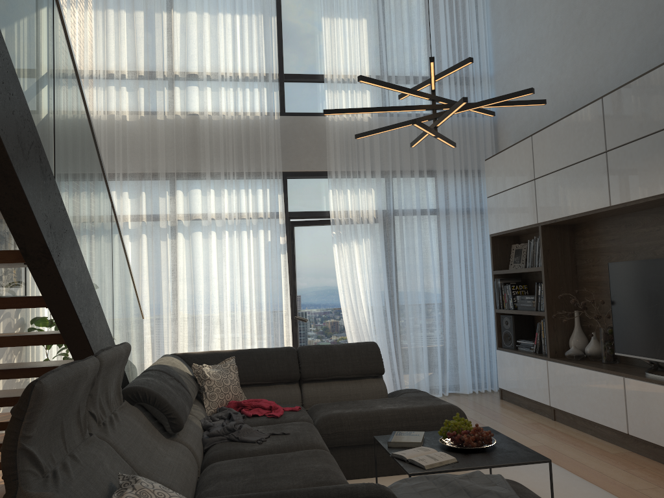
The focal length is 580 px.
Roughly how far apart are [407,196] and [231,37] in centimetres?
254

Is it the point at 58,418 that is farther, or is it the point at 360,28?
the point at 360,28

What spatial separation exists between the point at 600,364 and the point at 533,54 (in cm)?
307

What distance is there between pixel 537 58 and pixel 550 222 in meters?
1.79

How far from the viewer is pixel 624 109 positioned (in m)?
3.86

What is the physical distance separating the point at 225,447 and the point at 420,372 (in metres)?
3.45

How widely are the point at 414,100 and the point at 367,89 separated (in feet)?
1.74

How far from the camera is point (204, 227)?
5862 millimetres

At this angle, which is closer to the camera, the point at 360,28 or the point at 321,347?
the point at 321,347

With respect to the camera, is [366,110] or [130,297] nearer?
[366,110]

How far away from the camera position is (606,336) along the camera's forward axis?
4463 mm

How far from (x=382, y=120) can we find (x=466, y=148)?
40.4 inches

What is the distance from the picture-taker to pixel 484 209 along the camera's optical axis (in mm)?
6378

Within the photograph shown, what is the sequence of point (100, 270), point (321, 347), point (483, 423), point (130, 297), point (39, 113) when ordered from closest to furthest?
point (39, 113), point (100, 270), point (130, 297), point (321, 347), point (483, 423)

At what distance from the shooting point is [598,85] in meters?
4.68

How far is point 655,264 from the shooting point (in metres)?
3.90

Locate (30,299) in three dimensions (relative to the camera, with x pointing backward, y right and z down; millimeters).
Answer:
(-2403, -1259, 210)

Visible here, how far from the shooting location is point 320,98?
6.48 m

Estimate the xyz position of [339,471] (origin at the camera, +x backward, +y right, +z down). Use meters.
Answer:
(-2.52, 0.03, 0.98)

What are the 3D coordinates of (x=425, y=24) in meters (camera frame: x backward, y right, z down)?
(-6.53, 1.06, -2.55)

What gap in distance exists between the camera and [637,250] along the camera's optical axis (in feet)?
14.0

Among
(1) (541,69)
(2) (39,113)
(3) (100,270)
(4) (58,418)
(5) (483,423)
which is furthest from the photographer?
(1) (541,69)

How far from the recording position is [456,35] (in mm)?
6485
